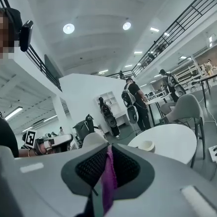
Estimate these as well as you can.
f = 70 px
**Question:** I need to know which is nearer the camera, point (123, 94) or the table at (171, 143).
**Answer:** table at (171, 143)

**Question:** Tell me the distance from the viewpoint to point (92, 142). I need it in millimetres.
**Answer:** 976

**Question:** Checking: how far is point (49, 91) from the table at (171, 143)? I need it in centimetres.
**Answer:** 320.3

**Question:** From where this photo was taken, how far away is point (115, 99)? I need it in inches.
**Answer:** 135.7

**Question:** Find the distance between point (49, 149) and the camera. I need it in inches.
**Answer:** 8.1

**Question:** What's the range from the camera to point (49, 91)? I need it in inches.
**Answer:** 87.6

